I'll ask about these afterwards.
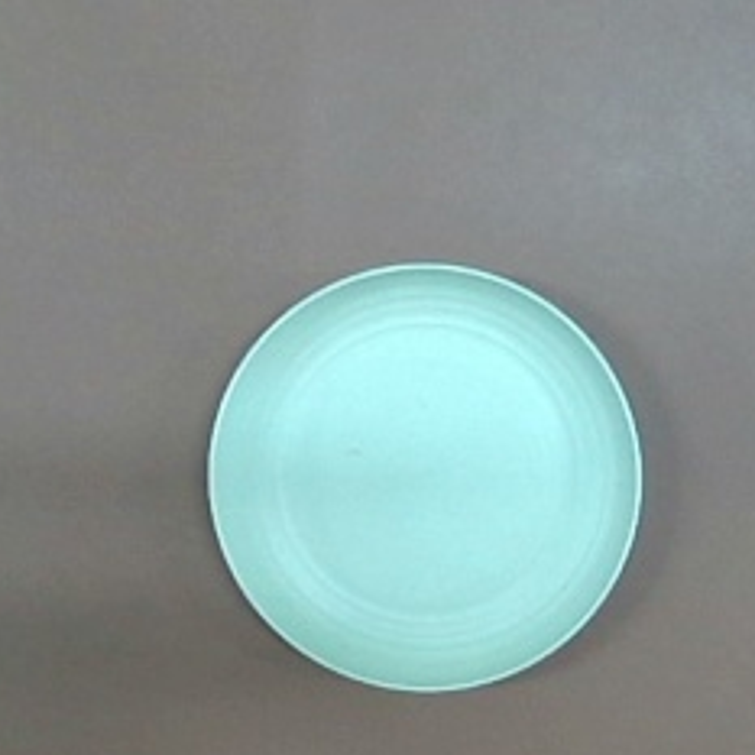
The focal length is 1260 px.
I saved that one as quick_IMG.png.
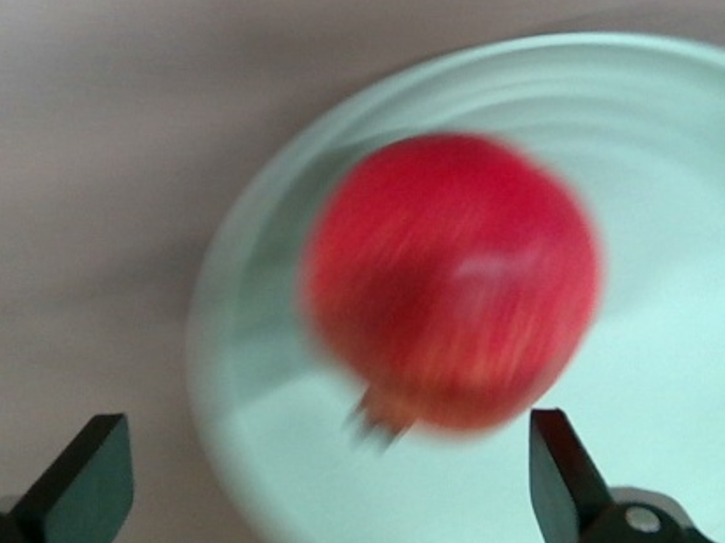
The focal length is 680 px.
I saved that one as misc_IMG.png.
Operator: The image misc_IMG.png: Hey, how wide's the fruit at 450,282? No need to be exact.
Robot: 74 mm.
